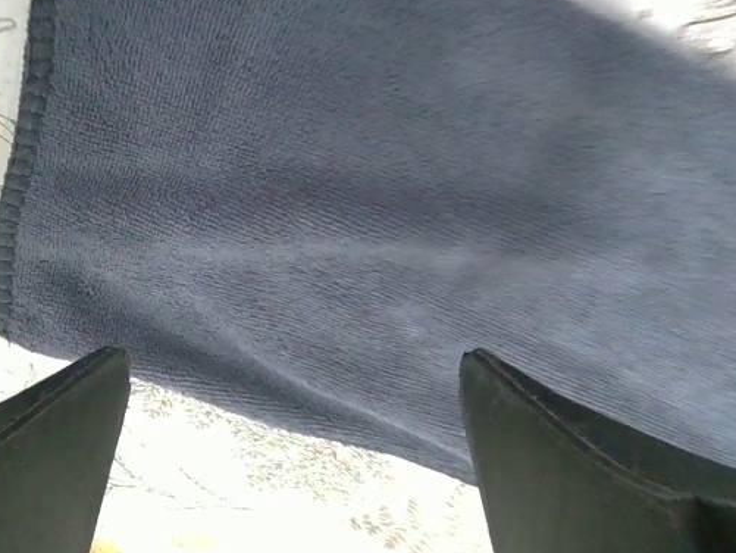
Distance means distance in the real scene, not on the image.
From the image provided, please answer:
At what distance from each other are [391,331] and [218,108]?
79 mm

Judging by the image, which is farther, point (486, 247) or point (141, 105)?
point (486, 247)

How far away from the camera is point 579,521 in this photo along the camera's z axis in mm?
90

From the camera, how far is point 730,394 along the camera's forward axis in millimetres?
191

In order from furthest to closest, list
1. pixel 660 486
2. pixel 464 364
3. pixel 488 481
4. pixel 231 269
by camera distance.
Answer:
1. pixel 231 269
2. pixel 464 364
3. pixel 488 481
4. pixel 660 486

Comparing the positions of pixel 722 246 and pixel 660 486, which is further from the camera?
pixel 722 246

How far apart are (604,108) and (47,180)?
135 millimetres

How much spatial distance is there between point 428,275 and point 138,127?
0.274 feet

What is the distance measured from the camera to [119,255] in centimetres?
17.0

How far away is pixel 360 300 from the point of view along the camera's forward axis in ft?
0.583

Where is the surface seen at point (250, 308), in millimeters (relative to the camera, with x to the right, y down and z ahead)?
(-34, 9, 180)

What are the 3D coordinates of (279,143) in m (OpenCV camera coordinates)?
(-0.022, -0.032, 0.152)

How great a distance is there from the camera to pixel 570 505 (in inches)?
3.63

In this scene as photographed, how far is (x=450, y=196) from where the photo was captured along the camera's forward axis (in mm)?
158

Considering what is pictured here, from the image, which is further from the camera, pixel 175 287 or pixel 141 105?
pixel 175 287

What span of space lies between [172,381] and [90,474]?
2.95 inches

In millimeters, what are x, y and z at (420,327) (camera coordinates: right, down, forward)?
(14, 14, 183)

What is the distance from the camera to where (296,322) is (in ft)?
0.601

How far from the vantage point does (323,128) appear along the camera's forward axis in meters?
0.150

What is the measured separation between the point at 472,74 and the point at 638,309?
8.0cm

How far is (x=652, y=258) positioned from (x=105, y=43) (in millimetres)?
142

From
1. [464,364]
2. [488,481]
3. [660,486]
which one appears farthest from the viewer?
[464,364]

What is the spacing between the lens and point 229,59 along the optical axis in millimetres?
140
